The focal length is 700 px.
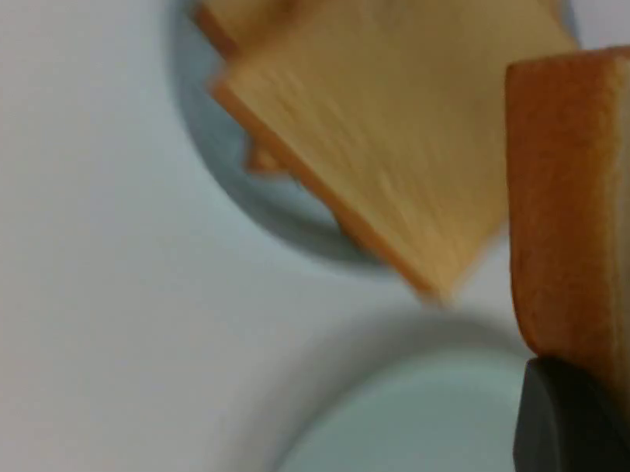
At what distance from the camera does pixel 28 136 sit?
22.4cm

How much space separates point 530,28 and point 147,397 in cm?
19.3

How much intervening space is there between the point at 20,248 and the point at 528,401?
0.170m

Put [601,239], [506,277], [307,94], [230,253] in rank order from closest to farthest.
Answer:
1. [601,239]
2. [307,94]
3. [230,253]
4. [506,277]

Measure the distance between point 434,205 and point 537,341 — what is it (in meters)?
0.138

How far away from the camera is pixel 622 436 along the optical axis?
0.305ft

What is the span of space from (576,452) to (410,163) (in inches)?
6.48

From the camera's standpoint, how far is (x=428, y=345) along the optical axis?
0.957ft

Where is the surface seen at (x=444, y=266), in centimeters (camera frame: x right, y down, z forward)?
(4.6, 1.1, 24.9)

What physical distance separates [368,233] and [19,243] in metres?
0.112

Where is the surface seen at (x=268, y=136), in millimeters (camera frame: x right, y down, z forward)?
(-15, -32, 222)

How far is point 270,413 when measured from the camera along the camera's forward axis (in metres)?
0.259

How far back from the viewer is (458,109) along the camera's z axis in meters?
0.254

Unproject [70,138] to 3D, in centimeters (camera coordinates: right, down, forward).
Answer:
(-7.9, -3.2, 23.0)

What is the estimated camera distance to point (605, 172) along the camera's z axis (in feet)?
0.314

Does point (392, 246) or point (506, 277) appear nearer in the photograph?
point (392, 246)

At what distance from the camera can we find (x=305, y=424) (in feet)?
0.870

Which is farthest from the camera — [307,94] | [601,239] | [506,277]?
[506,277]

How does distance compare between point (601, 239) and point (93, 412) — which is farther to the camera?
point (93, 412)

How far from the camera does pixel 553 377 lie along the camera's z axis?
0.106 metres

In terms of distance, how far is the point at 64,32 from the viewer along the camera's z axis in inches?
9.04

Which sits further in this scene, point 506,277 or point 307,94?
point 506,277

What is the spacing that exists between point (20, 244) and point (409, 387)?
15.3 centimetres
